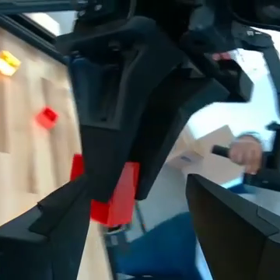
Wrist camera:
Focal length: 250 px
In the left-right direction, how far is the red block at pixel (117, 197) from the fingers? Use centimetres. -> 1.2 centimetres left
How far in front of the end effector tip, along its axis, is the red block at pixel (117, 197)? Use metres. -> 0.007 metres
